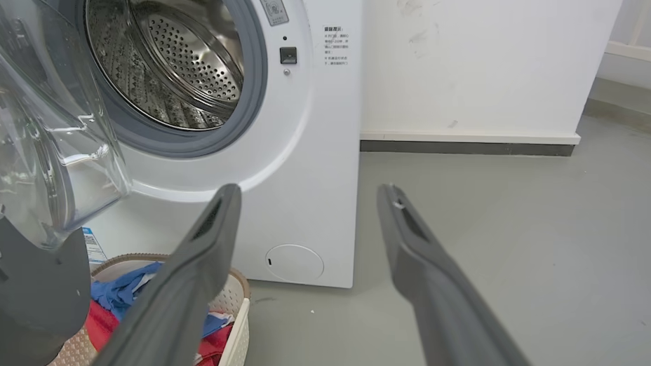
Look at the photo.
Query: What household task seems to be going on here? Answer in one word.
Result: Laundry
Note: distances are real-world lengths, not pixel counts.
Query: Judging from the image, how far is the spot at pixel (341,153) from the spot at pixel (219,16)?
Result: ~510 mm
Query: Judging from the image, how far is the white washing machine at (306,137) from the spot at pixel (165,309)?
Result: ~441 mm
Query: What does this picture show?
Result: A two-fingered gripper is in front of an open white front-loading washing machine, with a basket of red and blue clothes on the grey floor beside it.
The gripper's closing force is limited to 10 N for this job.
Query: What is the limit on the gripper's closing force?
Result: 10 N
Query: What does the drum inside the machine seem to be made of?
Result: The drum seems to be made of shiny metal with small holes in it.
